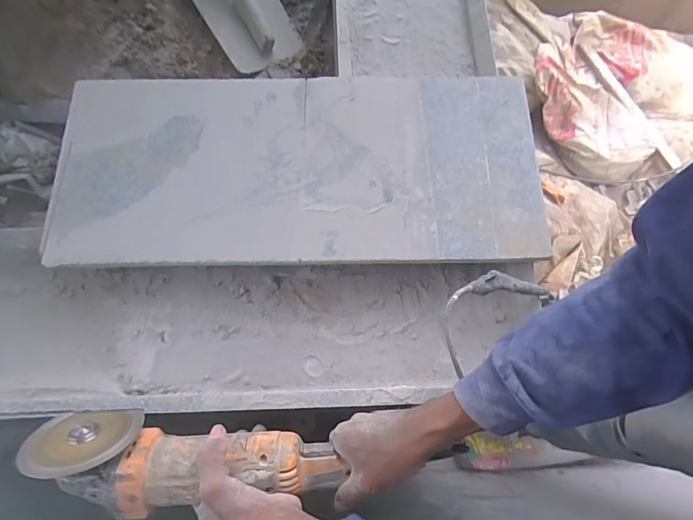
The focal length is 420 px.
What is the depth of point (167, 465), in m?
0.386
